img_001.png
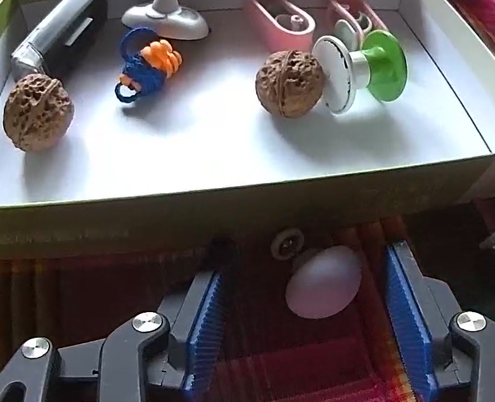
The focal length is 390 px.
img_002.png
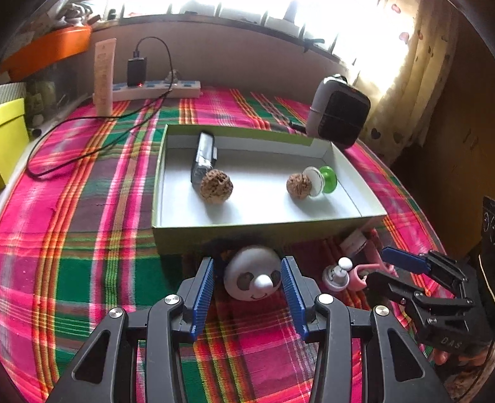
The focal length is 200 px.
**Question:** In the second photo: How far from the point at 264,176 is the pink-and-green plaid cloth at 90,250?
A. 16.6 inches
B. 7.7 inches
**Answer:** B

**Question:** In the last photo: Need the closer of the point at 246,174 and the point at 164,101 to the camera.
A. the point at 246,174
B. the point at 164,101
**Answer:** A

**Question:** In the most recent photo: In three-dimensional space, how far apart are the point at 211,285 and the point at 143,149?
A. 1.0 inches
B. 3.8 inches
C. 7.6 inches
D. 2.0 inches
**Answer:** C

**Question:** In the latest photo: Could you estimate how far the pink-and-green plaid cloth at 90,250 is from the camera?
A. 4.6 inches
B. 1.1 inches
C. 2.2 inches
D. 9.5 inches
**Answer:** A

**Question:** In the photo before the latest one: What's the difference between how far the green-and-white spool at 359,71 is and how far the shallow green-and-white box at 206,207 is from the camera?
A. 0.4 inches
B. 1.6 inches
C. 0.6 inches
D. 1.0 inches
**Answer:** B

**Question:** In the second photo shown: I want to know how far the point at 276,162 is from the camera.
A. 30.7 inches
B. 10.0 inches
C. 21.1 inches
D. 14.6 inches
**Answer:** B

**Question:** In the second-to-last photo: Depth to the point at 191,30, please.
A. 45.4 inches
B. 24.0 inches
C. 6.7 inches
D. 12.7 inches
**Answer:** C

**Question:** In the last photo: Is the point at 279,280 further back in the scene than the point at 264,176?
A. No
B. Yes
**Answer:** A

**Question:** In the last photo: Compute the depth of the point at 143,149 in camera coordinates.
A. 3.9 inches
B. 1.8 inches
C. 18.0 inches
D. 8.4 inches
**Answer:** D

